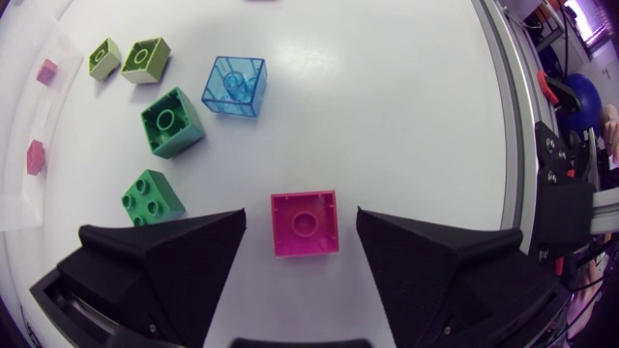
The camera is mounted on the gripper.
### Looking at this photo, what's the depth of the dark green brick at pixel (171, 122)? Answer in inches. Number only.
4.4

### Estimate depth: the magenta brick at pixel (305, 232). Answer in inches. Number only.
4.1

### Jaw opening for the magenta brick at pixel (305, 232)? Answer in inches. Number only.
1.2

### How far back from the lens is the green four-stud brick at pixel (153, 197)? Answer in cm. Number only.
10.7

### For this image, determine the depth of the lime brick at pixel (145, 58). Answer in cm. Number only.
12.3

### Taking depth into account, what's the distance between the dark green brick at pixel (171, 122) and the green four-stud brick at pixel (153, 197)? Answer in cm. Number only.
4.6

